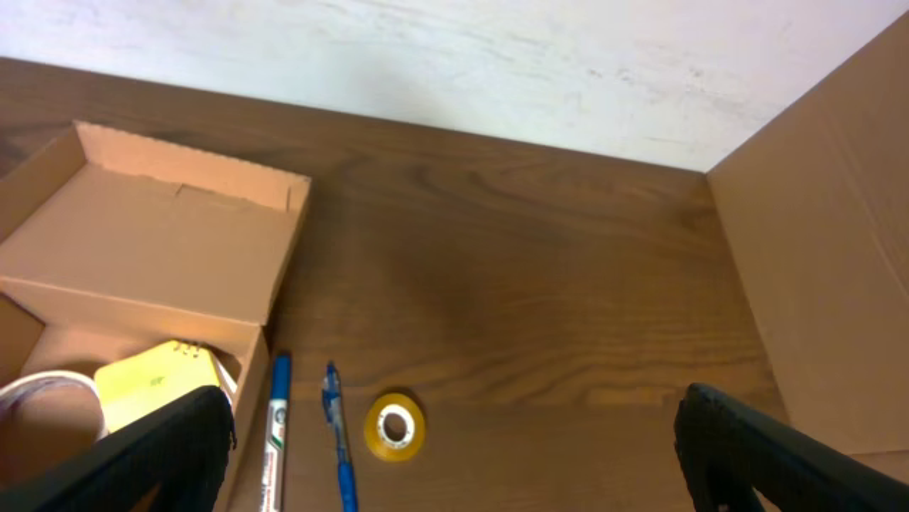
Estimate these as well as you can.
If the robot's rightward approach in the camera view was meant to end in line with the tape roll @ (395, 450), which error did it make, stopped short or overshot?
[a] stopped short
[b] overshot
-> [b] overshot
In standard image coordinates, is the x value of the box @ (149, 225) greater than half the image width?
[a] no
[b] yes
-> [a] no
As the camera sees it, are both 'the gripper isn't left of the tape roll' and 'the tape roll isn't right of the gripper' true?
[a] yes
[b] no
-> [a] yes
